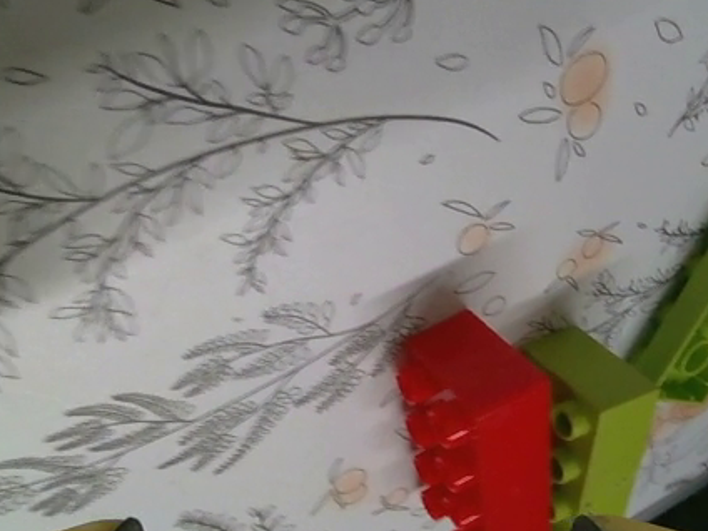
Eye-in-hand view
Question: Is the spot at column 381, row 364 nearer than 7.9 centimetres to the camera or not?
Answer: no

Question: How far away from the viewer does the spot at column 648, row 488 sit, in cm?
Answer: 25.4 centimetres

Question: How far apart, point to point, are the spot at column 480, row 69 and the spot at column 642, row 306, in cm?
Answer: 10.1 centimetres

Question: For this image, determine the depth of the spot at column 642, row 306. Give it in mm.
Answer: 196 millimetres

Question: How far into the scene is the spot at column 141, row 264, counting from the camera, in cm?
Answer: 12.1 centimetres

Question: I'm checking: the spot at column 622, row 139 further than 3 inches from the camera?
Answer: yes

